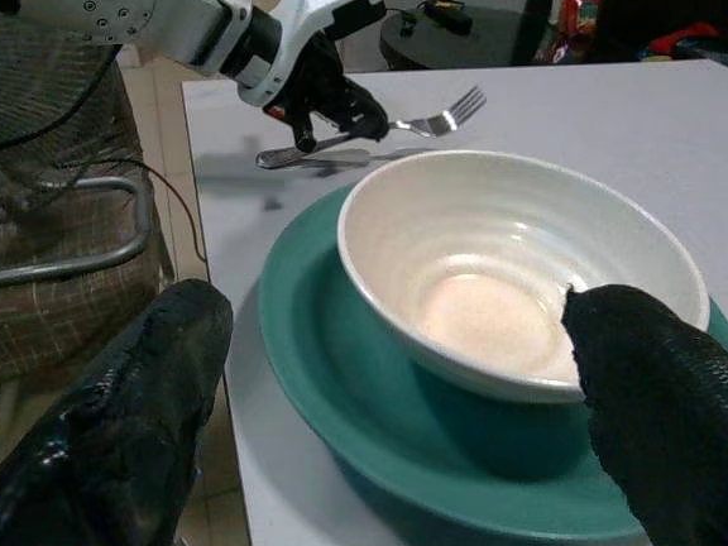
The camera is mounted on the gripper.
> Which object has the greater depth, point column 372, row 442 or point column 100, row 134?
point column 100, row 134
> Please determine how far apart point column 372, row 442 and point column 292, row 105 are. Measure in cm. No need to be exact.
24
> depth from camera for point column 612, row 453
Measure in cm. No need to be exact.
8
